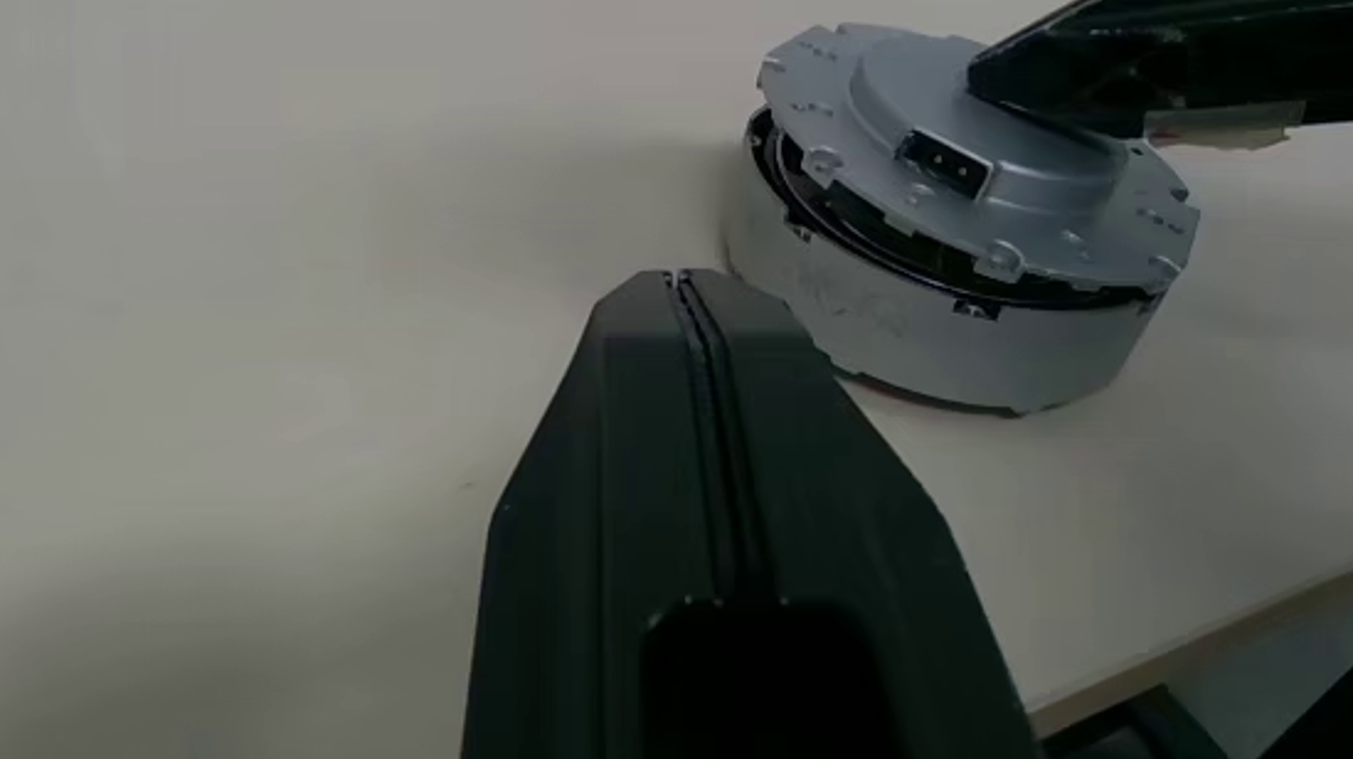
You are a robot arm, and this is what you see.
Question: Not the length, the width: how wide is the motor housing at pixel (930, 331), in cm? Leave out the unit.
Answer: 7.9

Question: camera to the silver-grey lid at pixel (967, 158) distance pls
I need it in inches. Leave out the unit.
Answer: 6.9

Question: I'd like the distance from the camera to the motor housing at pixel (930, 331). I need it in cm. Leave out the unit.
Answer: 17.9

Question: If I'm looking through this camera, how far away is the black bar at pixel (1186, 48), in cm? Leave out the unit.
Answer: 16.4

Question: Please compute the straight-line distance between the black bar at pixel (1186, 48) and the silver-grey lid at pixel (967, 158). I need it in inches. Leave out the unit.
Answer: 1.6

